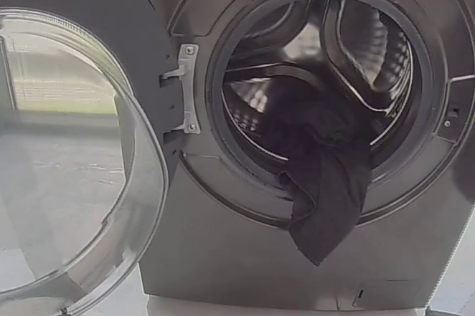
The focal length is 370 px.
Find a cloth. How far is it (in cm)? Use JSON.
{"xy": [320, 130], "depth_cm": 65.1}
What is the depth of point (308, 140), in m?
0.67
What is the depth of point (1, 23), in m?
0.27
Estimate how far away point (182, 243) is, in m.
0.63
